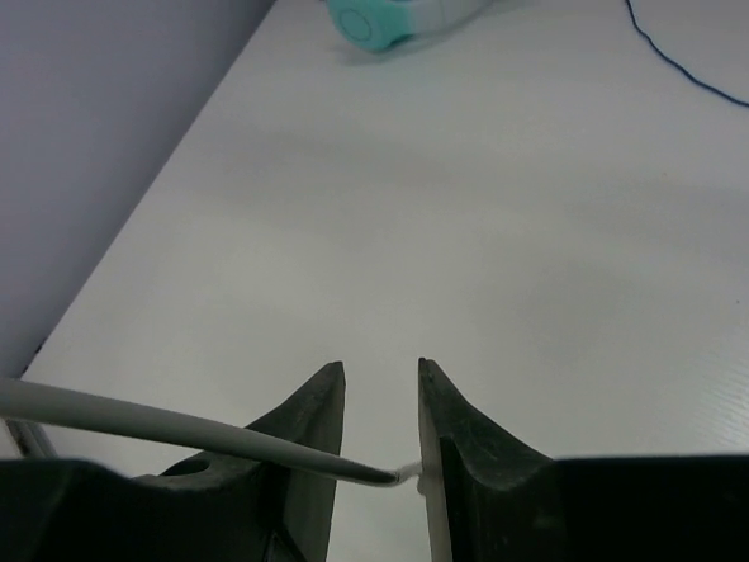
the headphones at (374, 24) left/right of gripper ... left
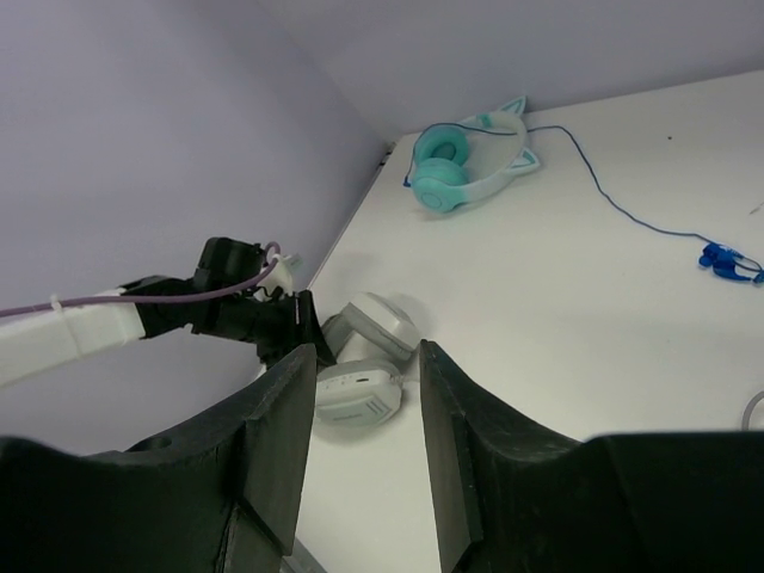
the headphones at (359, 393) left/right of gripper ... left
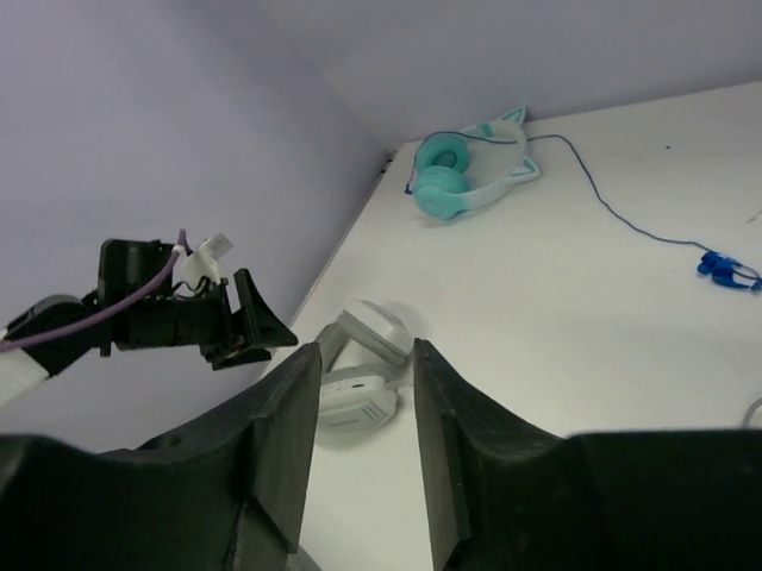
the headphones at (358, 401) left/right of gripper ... left
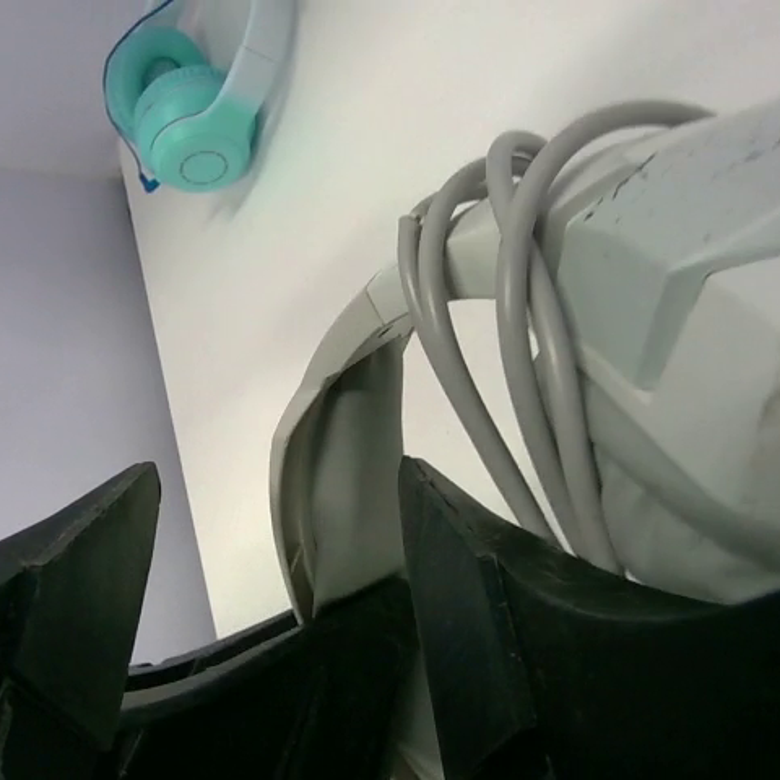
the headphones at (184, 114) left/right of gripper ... left
